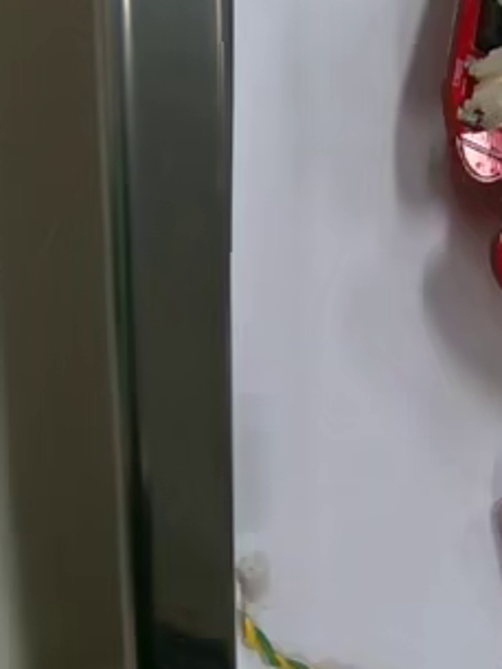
Question: How far back from the lens is the spot at (86, 556)?
Answer: 4.4 inches

Question: I need the depth offset of the spot at (461, 558) relative to the spot at (290, 479), please.
Answer: 0.8 inches

Question: From this vantage point, how far off is the spot at (303, 503)?
Answer: 5.0 inches

Question: Find out if the spot at (424, 255) is farther than 10 inches from the camera
Answer yes or no.
Answer: no

